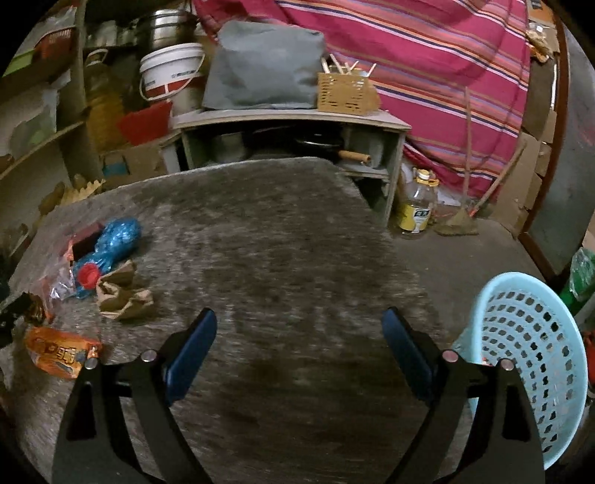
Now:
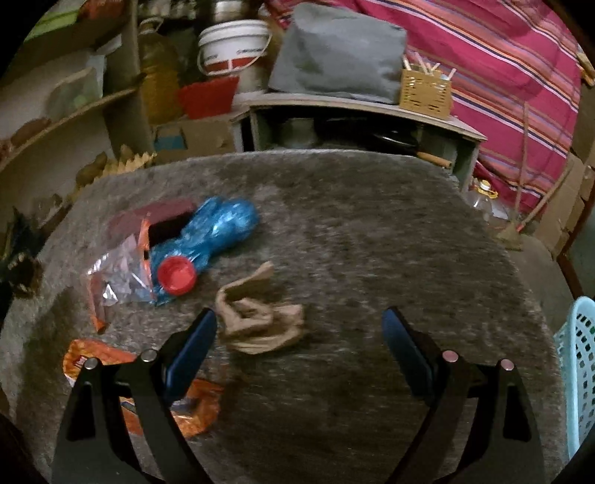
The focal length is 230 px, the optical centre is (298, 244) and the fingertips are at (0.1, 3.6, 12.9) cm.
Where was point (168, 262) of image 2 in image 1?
[85, 268]
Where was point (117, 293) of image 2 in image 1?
[59, 293]
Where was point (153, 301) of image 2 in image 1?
[78, 296]
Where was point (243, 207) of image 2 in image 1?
[128, 224]
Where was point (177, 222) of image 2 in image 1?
[91, 240]
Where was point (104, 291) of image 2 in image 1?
[51, 292]
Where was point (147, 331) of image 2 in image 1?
[75, 316]
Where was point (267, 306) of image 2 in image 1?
[119, 287]
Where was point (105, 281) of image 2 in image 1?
[51, 285]
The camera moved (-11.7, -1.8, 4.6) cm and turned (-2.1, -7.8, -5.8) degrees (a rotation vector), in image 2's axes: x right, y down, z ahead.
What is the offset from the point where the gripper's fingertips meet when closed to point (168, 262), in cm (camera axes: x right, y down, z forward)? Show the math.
Same point in image 1: (85, 268)
Lens distortion: too large to triangulate
Depth ≈ 16.0 cm
Right of the camera ≈ -10.3 cm
Down from the camera ≈ 1.4 cm
Offset = (right, down, depth) − fingertips = (-10.3, 1.4, 16.0) − (0.1, 3.6, 12.9) = (-10.4, -2.2, 3.1) cm
If I closed now, would that point be between the fingertips? no
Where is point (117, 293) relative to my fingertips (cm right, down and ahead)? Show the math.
Same point in image 1: (59, 293)
Lens distortion: significant, but it mostly cancels in the depth
With the camera's turn undone = (59, 293) rotated by (2.1, 7.8, 5.8) degrees = (115, 259)
Disparity in y = 259 − 293 = -34 px
Pixels from centre = 259 − 244 = 15 px
Depth = (focal length × move down − pixels from centre × move ahead) ÷ disparity = (230 × (-1.8) − 15 × 4.6) ÷ (-34) = (-414 − 69) ÷ (-34) = -483 ÷ (-34) = 14.2 cm
Right of the camera ≈ -14.9 cm
Down from the camera ≈ 4.0 cm
Offset = (right, down, depth) − fingertips = (-14.9, 4.0, 14.2) − (0.1, 3.6, 12.9) = (-15.0, 0.4, 1.3) cm
If I closed now, would that point be between the fingertips? no
